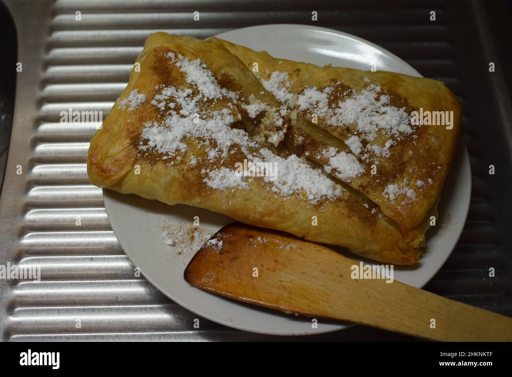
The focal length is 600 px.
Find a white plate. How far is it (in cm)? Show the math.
Position in the image: (154, 214)
Edges: (149, 281), (418, 73)
Size in the image = sqrt((418 - 149)^2 + (281 - 73)^2) = 340 px
True size ≈ 22.4 cm
Depth = focal length * true size / size in the image = 600 * 22.4 / 340 = 39.5 cm
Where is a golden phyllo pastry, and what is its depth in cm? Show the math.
Position in the image: (253, 130)
Edges: (117, 102), (422, 217)
Size in the image = sqrt((422 - 117)^2 + (217 - 102)^2) = 326 px
True size ≈ 20.8 cm
Depth = focal length * true size / size in the image = 600 * 20.8 / 326 = 38.3 cm
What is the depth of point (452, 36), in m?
0.519
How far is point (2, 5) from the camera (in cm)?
52.6
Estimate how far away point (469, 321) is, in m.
0.360
